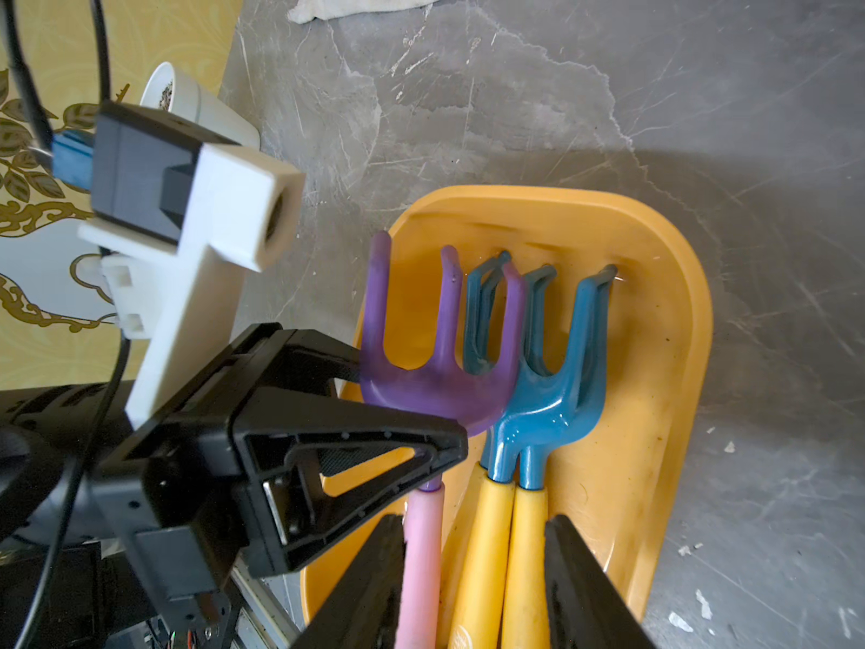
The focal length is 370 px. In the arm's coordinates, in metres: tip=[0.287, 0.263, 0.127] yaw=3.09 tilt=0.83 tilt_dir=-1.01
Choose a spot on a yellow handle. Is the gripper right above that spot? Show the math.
Yellow handle: pixel (479, 591)
Spot straight below the gripper: (585, 467)
Offset right in the picture: about -0.043 m
Offset up in the picture: about -0.052 m
Picture right, in the arm's axes = (cos(yaw), sin(yaw)) = (cos(3.09), sin(3.09)) = (-0.999, 0.052)
Picture up, in the arm's axes = (-sin(yaw), cos(yaw)) = (-0.052, -0.999)
Move = offset right * picture right + offset up * picture up = -0.043 * (-0.999, 0.052) + (-0.052) * (-0.052, -0.999) = (0.046, 0.050) m
New position = tip + move = (0.287, 0.263) + (0.046, 0.050) = (0.333, 0.313) m
Distance to move = sqrt(0.046^2 + 0.050^2) = 0.068 m
Lined up (within 0.02 m)? 0.068 >= 0.02, so no
